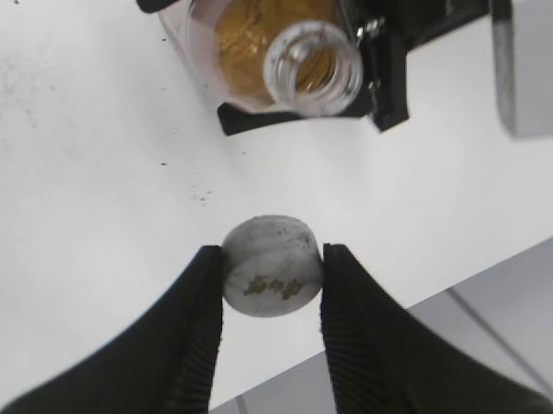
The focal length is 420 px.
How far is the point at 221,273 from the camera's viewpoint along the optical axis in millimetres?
111

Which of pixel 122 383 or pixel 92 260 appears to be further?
pixel 92 260

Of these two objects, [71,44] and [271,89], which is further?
[71,44]

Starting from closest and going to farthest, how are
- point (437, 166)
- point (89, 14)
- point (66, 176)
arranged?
point (89, 14) → point (66, 176) → point (437, 166)

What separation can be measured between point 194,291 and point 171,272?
1.089 ft

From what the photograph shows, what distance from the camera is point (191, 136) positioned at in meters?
0.352

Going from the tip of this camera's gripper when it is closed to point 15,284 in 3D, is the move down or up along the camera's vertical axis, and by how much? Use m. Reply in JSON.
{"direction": "down", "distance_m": 0.054}

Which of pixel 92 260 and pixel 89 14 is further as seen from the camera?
pixel 92 260

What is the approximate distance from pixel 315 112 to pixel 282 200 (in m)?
0.264

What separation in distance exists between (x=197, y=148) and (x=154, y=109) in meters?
0.047

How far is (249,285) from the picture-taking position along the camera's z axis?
11.5cm

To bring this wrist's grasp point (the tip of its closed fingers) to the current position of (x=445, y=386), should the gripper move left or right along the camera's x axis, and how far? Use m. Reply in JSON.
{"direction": "right", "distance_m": 0.025}

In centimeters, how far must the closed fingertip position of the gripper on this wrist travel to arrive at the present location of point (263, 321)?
37.4

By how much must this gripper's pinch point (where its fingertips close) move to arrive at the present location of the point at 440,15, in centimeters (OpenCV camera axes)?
(6.5, -9.5, 4.8)

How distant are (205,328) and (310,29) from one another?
9.9 cm

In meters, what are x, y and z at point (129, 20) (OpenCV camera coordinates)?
(-0.105, -0.120, 0.300)

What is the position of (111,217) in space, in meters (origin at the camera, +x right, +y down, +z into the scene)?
(-0.143, 0.023, 0.362)

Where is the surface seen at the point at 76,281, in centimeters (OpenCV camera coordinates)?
(-18.0, 8.1, 38.0)

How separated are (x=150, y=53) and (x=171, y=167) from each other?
9.3cm

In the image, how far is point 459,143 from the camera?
447 millimetres

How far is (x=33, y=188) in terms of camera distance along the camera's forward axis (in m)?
0.332

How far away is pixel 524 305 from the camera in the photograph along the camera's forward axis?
24.30 inches

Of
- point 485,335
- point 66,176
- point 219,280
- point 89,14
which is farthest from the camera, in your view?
point 485,335

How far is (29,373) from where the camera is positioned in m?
0.408

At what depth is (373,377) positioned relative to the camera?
68 millimetres

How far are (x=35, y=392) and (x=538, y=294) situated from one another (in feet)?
2.300

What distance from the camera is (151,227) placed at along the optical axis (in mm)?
379
